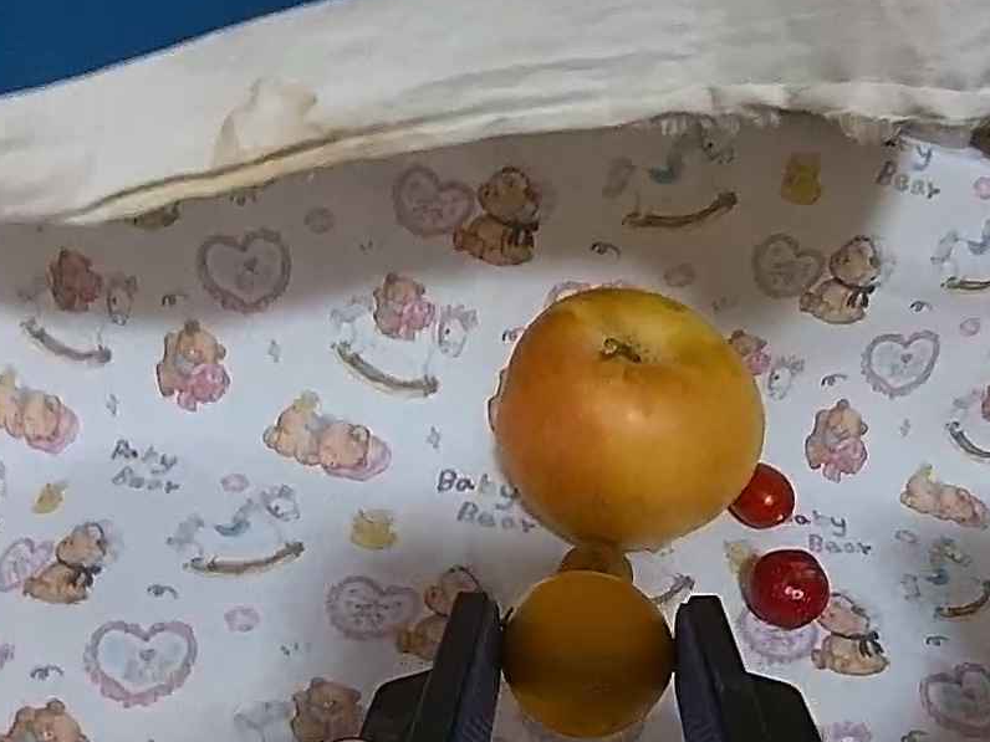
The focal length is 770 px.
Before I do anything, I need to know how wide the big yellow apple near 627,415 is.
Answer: 3.3 in.
